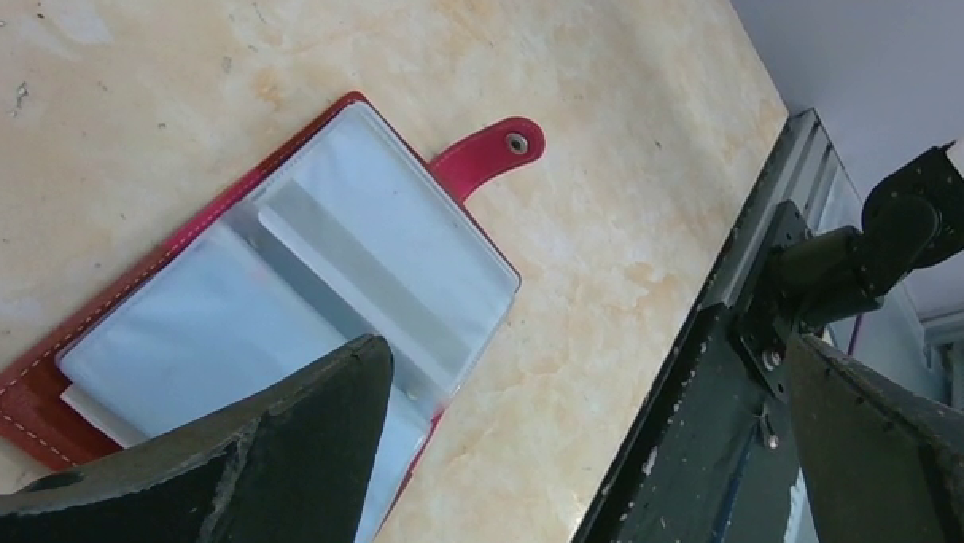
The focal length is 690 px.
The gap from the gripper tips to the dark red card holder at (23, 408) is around thirteen centimetres.
